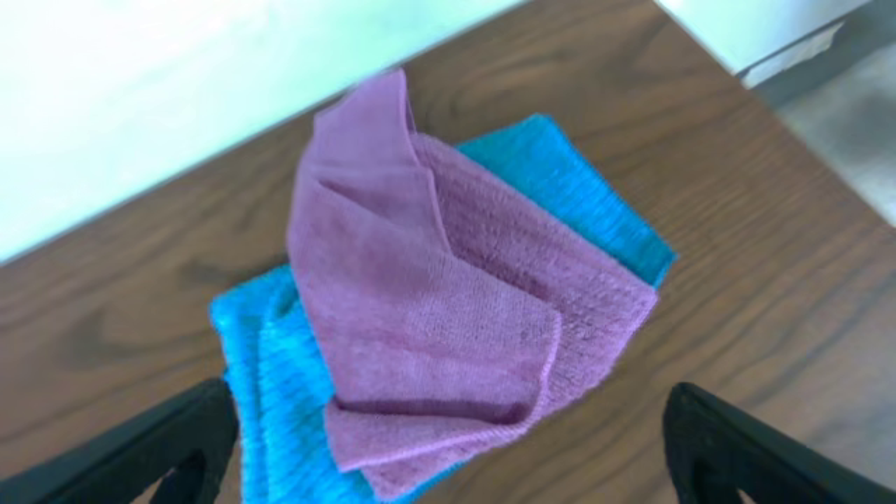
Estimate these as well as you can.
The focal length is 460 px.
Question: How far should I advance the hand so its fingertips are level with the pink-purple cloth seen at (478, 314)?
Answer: 11.4 centimetres

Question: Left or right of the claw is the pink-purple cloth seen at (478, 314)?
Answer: right

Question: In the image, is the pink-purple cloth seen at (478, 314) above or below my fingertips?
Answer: above

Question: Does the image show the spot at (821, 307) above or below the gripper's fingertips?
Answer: above

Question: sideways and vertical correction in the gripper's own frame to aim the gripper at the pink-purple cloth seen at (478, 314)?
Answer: right: 1.6 centimetres, down: 4.7 centimetres

